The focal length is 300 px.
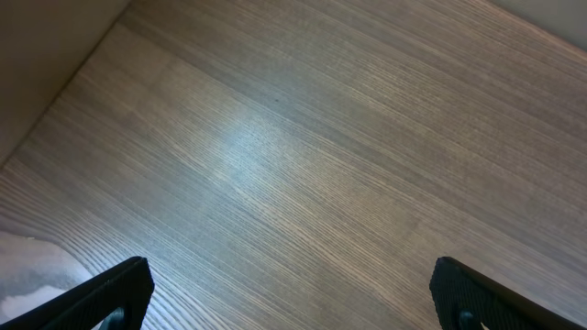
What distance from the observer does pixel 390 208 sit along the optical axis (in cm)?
34.3

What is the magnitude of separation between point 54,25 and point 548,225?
60.8 centimetres

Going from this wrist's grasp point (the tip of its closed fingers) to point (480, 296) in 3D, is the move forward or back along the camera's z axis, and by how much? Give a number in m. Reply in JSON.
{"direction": "back", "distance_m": 0.024}

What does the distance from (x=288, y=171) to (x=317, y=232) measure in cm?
7.9

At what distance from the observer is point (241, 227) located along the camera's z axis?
35.0cm

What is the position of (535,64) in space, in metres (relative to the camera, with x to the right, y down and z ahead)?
(0.293, -0.124, 0.358)

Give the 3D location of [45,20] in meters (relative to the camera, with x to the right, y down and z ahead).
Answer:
(-0.280, -0.164, 0.333)

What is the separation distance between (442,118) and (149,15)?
0.408 meters

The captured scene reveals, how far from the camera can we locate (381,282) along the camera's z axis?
33.1cm

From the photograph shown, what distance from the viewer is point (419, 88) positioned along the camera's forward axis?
363 mm

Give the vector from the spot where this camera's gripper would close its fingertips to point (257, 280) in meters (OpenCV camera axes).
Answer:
(-0.041, 0.098, 0.245)

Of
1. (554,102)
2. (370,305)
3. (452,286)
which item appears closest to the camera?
(452,286)

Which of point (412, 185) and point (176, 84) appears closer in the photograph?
point (412, 185)

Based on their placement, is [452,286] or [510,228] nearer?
[452,286]

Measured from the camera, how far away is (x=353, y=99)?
0.366 metres

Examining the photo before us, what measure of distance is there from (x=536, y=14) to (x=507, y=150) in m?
0.170

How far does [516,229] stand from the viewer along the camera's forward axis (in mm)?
330

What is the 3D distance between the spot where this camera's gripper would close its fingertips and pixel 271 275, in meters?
0.262

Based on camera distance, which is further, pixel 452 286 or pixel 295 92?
pixel 295 92

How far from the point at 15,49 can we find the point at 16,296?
0.288 meters

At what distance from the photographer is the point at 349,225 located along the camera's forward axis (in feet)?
1.125

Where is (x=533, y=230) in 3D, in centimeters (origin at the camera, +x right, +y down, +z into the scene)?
(26.7, 7.2, 32.9)

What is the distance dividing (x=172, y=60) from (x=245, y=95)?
112 mm

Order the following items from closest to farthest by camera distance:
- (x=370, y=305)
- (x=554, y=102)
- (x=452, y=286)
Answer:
(x=452, y=286) → (x=370, y=305) → (x=554, y=102)

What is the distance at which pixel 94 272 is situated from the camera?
354mm

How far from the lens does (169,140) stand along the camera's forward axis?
373 millimetres

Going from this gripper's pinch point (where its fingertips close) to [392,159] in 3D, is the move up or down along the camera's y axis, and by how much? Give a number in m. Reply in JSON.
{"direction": "up", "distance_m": 0.041}
